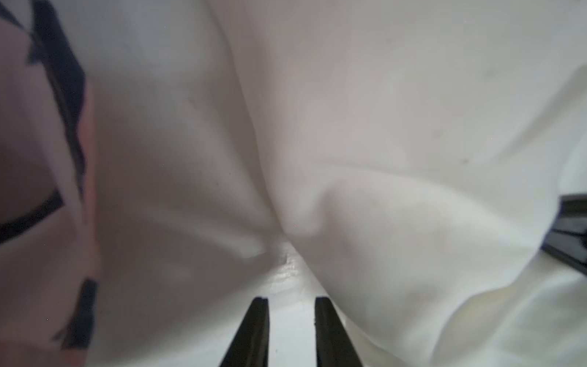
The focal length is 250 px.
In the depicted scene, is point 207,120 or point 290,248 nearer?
point 207,120

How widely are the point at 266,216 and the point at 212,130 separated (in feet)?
0.13

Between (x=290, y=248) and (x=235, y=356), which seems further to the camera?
(x=290, y=248)

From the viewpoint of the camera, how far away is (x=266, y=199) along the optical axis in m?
0.11

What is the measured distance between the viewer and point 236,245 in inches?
4.20

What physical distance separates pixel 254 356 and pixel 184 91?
8.3cm

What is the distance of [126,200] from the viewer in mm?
89

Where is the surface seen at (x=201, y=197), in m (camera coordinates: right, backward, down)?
(-0.036, -0.098, 0.005)

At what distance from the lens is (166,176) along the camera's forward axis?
0.302 feet

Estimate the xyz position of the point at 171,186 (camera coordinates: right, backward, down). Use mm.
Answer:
(-46, -93, 1)

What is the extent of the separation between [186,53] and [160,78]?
12 mm

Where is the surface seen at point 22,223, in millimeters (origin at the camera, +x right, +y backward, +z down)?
(-85, -78, 11)

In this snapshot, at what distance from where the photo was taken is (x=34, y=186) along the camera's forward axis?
7.8 centimetres

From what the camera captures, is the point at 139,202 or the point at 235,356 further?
the point at 139,202

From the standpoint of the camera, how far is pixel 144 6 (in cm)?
7.9

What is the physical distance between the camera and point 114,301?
0.09m

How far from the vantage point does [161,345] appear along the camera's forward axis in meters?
0.10

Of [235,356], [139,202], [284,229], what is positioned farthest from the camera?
[284,229]

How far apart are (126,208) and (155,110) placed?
0.113ft

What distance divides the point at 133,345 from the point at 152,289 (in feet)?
0.07

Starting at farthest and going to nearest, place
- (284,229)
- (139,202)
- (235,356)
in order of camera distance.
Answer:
1. (284,229)
2. (139,202)
3. (235,356)

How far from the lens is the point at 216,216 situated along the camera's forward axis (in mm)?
102

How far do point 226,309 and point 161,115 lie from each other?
79mm
